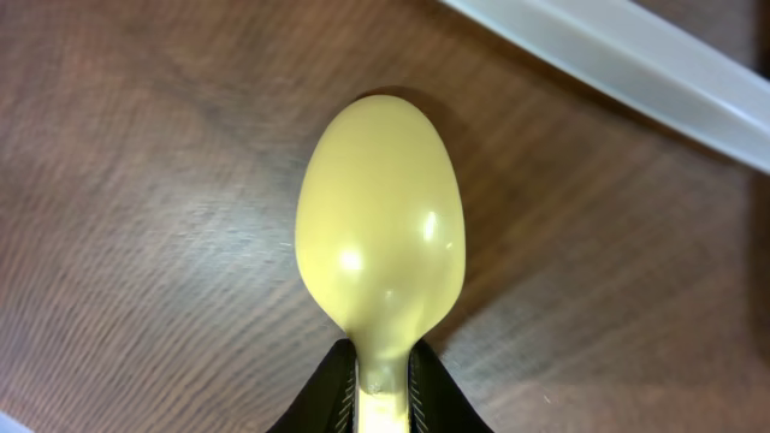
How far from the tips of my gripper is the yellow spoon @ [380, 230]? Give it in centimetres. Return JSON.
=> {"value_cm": 4.0}
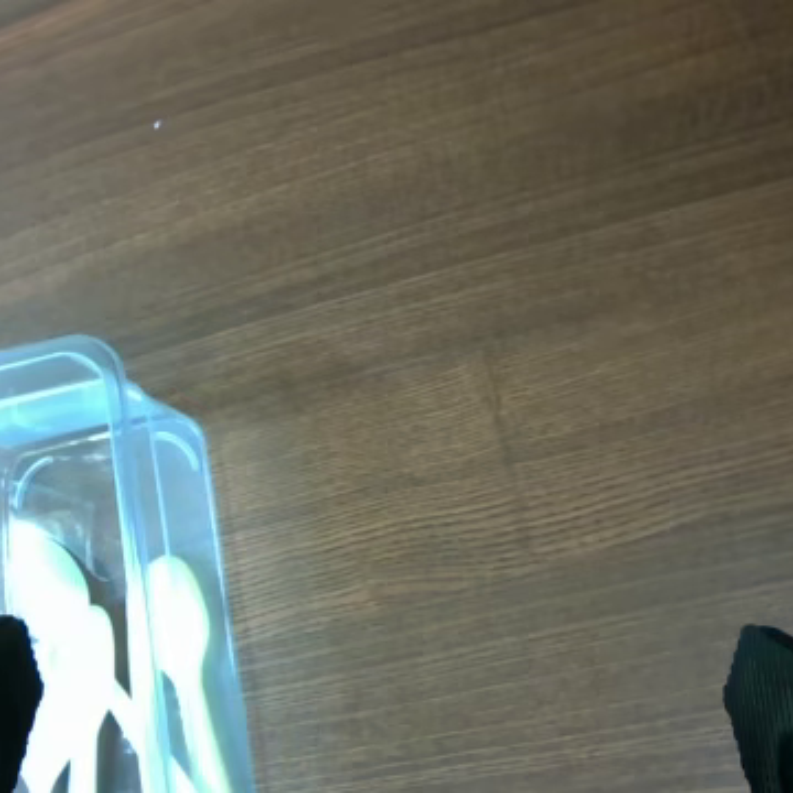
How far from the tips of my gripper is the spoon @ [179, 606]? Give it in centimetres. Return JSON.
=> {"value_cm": 26.3}
